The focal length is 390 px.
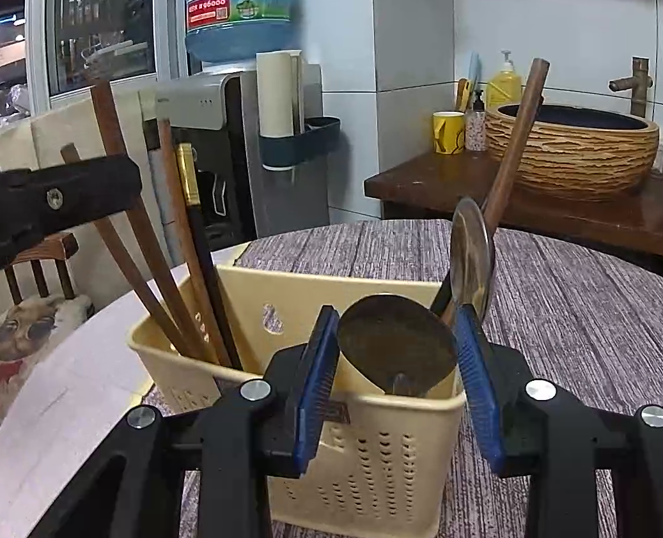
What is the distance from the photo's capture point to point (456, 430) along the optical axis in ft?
0.42

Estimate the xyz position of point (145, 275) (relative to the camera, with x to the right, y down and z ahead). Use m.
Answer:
(-0.519, 0.032, 1.009)

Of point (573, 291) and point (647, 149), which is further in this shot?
point (647, 149)

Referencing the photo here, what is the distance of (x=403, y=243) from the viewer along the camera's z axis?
543 millimetres

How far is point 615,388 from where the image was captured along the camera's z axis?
263 millimetres

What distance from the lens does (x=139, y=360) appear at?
37.1 centimetres

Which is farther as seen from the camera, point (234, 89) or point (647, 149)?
point (234, 89)

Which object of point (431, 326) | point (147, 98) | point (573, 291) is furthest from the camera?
point (147, 98)

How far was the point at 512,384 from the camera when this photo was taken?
0.08 metres

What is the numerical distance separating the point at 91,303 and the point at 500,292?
76.9 cm

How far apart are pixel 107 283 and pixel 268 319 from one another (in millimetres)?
899

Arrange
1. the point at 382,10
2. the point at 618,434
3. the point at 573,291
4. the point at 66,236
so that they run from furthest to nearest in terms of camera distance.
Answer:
the point at 382,10
the point at 66,236
the point at 573,291
the point at 618,434

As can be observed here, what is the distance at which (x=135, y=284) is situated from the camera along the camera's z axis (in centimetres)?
16.4

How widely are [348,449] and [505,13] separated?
1.12m

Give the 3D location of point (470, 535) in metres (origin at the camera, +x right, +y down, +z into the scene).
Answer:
(0.077, 0.171, 0.194)

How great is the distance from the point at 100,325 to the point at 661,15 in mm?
1282

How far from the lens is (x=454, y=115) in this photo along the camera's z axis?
936mm

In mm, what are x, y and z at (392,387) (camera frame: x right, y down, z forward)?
(20, 41, 129)

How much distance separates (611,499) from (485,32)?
43.90 inches

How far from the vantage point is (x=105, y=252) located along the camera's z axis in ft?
2.93

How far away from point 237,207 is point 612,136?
0.74 meters

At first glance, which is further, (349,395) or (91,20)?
(91,20)

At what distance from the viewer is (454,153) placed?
3.149 feet
